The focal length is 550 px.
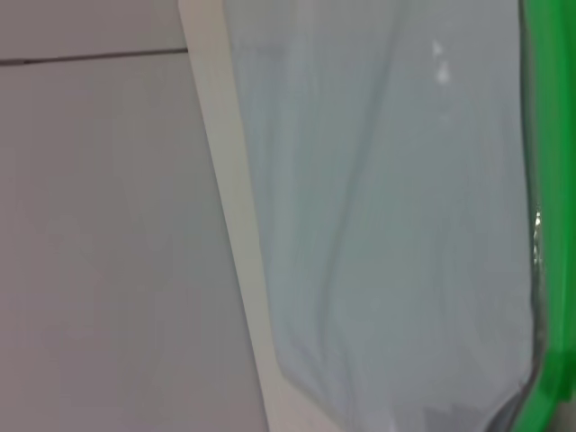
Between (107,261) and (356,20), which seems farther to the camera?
(107,261)

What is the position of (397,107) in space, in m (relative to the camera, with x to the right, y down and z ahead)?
(0.062, -0.060, 0.297)

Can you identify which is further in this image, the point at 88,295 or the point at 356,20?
the point at 88,295

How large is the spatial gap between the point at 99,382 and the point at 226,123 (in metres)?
0.208

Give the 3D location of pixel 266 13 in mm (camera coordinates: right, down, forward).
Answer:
(-10, -133, 358)

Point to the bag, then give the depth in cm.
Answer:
(396, 226), 31.1 cm

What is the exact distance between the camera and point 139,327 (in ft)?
1.335

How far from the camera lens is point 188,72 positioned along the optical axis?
0.430 metres

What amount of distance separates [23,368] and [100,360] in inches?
1.93

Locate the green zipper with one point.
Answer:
(551, 179)

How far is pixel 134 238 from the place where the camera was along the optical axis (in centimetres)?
40.9

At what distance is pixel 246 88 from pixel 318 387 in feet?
0.722

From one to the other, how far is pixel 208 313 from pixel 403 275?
177 mm

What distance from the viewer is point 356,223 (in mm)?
334

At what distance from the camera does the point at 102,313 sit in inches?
15.63

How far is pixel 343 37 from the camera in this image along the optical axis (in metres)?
0.314

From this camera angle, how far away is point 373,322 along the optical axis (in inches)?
13.35

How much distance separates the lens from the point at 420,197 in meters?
0.294
